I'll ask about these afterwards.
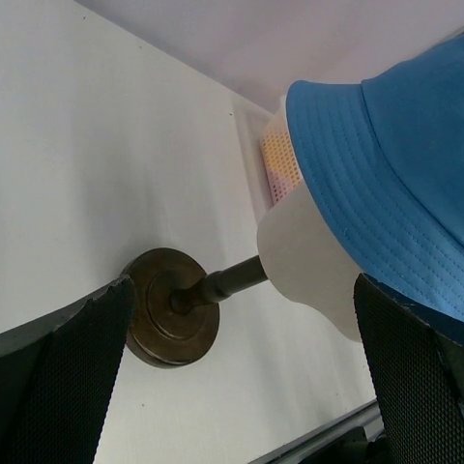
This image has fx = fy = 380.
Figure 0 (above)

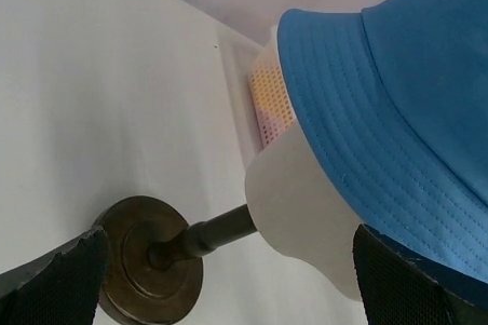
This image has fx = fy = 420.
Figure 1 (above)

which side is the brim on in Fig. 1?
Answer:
right
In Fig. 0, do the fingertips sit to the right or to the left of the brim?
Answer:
left
